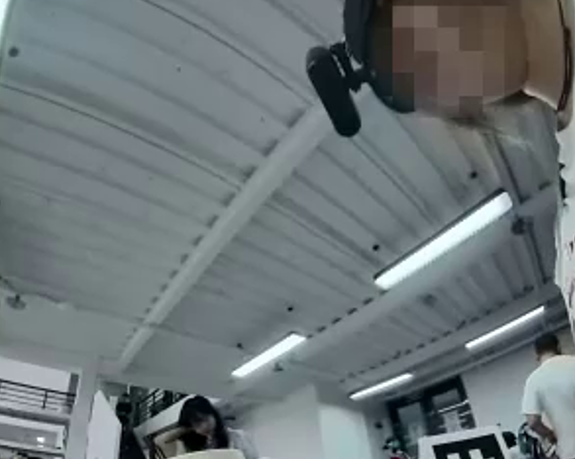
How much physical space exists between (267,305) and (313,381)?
8.594 ft

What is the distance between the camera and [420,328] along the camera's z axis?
4.106 meters

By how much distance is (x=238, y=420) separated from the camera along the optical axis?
5.376 metres

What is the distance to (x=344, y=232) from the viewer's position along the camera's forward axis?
2.646 m

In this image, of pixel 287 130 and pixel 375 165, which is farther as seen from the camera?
pixel 375 165

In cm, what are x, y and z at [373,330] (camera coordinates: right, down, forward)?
(124.4, 135.2, 395.0)

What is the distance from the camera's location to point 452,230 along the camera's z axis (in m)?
2.216

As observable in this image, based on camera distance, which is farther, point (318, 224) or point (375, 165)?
point (318, 224)

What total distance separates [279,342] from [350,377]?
2.930 metres

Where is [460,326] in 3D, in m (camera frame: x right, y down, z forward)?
(2.789, 1.365, 4.285)

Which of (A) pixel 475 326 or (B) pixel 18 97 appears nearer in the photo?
(B) pixel 18 97

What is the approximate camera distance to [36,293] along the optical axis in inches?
95.23

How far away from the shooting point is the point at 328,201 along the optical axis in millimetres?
2412

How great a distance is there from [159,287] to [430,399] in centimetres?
598.3

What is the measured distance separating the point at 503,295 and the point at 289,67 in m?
4.036

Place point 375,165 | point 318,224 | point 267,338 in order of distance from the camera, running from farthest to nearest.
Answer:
1. point 267,338
2. point 318,224
3. point 375,165

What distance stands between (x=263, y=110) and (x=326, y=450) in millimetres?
4895

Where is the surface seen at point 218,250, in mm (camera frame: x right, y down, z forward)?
(-533, 148, 2301)

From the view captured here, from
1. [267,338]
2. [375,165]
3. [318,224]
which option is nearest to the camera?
[375,165]

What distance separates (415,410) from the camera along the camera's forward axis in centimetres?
545.3

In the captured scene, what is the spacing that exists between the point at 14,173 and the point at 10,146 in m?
0.222

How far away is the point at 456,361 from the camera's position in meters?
5.122

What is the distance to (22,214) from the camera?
1.896m
